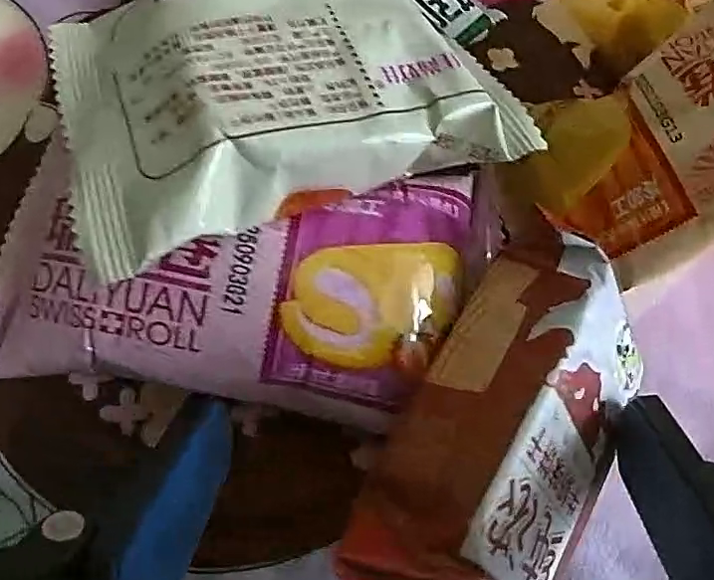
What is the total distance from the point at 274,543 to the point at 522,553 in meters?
0.051

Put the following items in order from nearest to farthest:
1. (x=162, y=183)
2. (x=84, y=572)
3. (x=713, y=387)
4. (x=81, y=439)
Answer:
(x=84, y=572)
(x=162, y=183)
(x=81, y=439)
(x=713, y=387)

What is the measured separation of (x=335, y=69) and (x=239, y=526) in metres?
0.090

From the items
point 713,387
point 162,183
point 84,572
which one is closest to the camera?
point 84,572

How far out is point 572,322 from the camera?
0.330 ft

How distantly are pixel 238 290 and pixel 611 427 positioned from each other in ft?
0.241

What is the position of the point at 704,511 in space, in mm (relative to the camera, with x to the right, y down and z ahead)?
(49, 33, 75)

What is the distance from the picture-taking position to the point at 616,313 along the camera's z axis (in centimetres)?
10.9

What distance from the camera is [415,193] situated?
0.117 m

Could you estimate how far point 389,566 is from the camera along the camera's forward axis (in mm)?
82

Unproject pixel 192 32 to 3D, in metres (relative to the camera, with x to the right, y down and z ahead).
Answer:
(-0.030, -0.045, 0.100)

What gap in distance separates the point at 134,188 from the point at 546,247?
0.075m

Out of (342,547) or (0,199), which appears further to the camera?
(0,199)

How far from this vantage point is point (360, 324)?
107 mm

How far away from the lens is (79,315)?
0.330 feet

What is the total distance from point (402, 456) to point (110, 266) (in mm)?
54

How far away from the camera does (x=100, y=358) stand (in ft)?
0.340

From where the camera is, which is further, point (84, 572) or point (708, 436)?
point (708, 436)

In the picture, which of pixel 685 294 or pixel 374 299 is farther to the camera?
pixel 685 294

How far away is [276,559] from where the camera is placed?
113 millimetres

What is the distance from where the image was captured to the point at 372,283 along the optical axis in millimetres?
109

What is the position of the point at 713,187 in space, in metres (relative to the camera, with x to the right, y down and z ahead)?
(0.075, -0.021, 0.112)

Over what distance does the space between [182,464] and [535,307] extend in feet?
0.214
